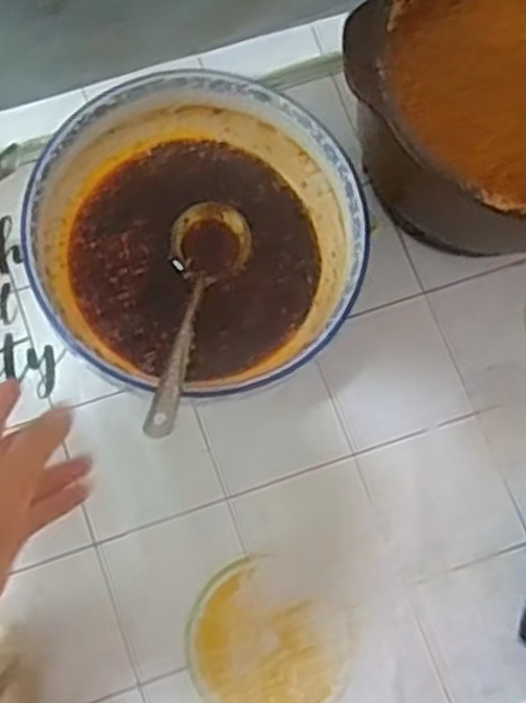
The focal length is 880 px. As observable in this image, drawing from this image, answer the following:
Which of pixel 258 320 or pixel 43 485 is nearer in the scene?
pixel 43 485

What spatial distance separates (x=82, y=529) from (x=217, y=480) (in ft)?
0.337

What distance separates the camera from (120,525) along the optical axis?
62.9 centimetres

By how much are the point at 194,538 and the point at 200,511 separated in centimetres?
1.9

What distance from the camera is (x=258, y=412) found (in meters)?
0.652

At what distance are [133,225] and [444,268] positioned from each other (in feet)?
0.801

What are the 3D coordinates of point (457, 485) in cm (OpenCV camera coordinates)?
(14.1, 9.9, 66.3)

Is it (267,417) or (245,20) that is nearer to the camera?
(267,417)

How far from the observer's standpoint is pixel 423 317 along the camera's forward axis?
0.691 m

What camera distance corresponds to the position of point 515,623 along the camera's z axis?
639 millimetres

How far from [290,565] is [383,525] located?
7.4 cm

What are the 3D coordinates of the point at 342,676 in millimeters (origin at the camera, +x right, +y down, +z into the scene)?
(54, 224, 618)

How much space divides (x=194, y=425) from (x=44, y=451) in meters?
0.164

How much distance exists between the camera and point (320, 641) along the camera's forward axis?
2.042 feet

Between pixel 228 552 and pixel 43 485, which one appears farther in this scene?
pixel 228 552

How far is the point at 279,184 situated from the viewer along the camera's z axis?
0.664 metres

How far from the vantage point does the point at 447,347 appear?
68.7cm

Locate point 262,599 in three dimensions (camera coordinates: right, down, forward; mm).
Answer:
(-1, 174, 625)

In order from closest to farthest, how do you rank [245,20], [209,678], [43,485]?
[43,485]
[209,678]
[245,20]

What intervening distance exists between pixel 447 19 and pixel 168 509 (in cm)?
40.6

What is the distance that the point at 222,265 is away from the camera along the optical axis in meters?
0.648

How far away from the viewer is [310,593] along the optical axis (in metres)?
0.632

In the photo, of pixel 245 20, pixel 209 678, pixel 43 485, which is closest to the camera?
pixel 43 485
